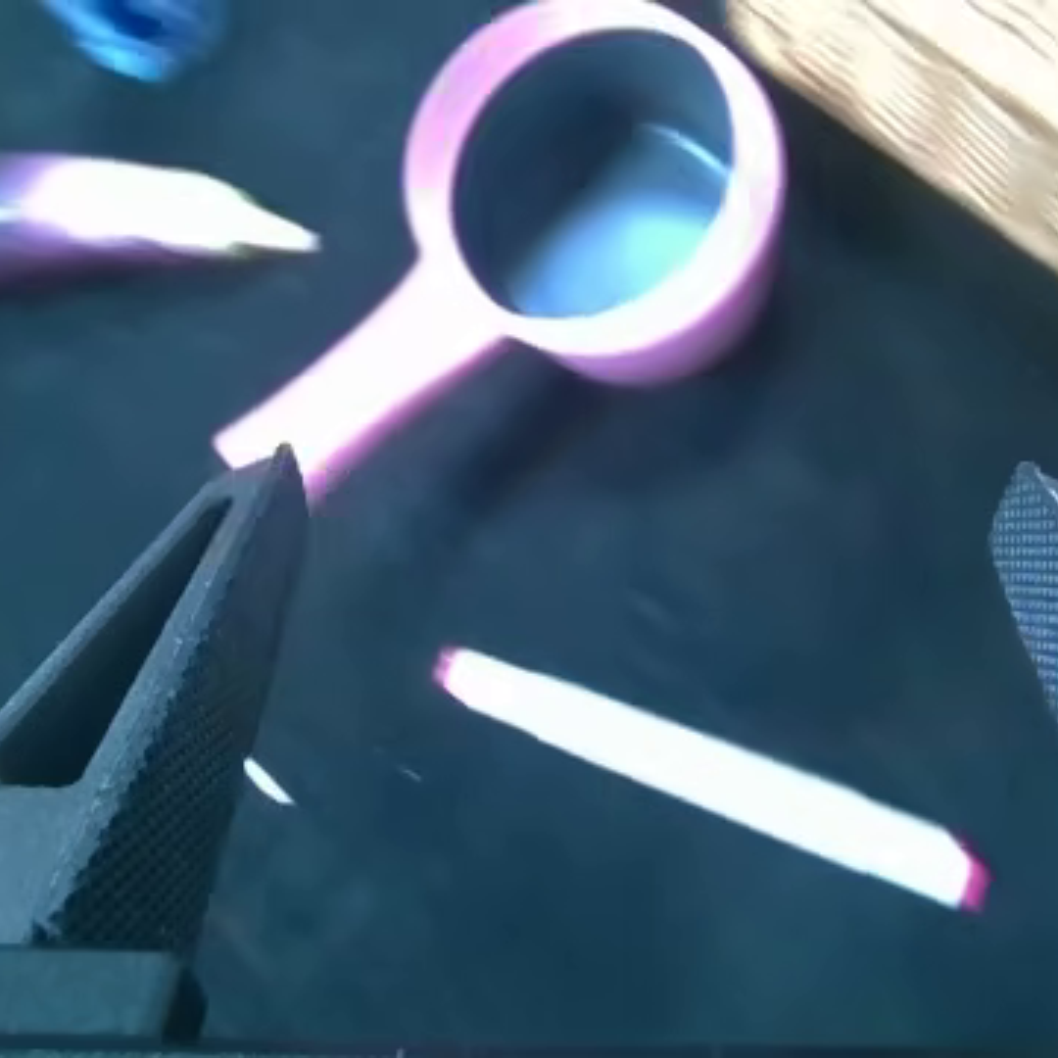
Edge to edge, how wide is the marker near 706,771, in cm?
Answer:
Around 2.0cm, I'd say.
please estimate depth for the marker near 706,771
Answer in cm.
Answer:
Depth: 27.1cm.
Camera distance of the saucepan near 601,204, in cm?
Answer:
Maybe 29.0cm.
